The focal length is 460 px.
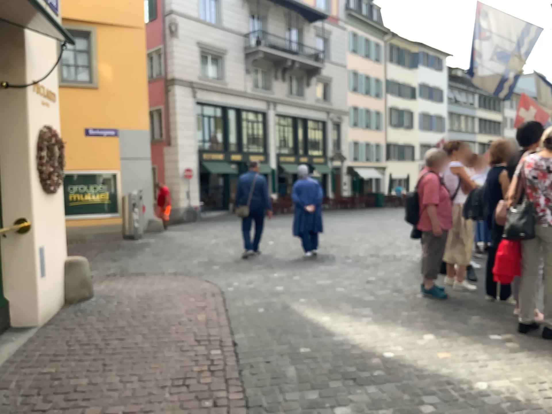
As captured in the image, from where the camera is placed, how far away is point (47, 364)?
3.46 metres

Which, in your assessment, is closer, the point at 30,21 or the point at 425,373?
the point at 425,373

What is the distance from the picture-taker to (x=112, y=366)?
11.1ft

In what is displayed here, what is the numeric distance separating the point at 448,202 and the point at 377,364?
2238 mm

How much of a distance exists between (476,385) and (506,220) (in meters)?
1.50

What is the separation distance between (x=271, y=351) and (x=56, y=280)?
2488 millimetres

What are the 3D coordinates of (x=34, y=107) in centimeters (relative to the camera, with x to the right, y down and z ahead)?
(-219, -92, 429)

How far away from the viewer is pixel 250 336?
397 centimetres

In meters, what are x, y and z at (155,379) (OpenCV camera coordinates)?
(-0.79, 1.17, 3.17)

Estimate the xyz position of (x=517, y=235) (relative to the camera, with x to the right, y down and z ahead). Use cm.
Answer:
(196, 22, 370)

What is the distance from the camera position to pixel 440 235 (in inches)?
190

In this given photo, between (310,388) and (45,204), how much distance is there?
122 inches

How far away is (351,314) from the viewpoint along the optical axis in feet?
14.3

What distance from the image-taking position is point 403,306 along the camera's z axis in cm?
457

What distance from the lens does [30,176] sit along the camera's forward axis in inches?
166

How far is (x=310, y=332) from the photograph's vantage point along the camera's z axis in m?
3.97

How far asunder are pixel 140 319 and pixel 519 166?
367cm

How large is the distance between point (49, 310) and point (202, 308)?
149cm

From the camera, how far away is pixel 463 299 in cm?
470
